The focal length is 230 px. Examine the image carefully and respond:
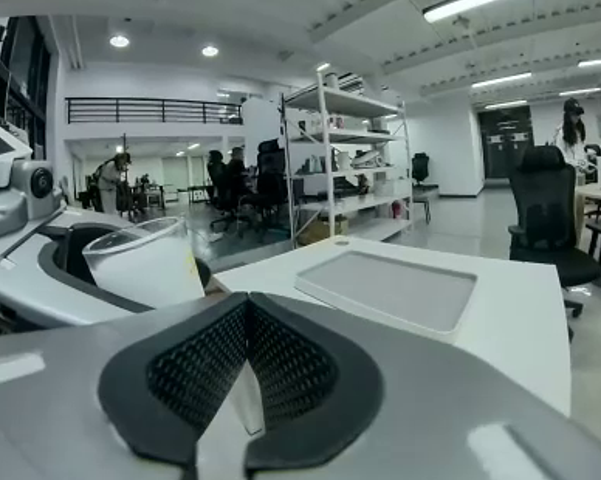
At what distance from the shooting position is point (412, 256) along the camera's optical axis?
25.07 inches

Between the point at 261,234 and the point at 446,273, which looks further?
the point at 261,234

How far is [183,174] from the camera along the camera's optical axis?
242.52 inches

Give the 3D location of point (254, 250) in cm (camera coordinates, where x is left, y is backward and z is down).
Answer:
(41.0, -212.4, 9.9)

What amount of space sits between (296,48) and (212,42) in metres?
4.15

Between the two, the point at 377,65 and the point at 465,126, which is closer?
the point at 377,65

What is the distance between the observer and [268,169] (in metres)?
2.47

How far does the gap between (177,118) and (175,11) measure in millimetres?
5218

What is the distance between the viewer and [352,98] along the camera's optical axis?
193.9cm

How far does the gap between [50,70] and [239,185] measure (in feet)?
17.32

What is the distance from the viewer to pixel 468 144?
4586 mm

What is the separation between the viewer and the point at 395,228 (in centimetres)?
281.7

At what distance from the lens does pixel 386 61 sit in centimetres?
290.5

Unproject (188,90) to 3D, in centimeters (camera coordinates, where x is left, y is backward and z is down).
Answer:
(317.0, -531.0, -425.4)

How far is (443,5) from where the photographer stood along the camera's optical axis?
119.7 cm

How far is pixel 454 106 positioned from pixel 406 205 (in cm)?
332.6

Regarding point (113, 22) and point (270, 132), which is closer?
point (113, 22)
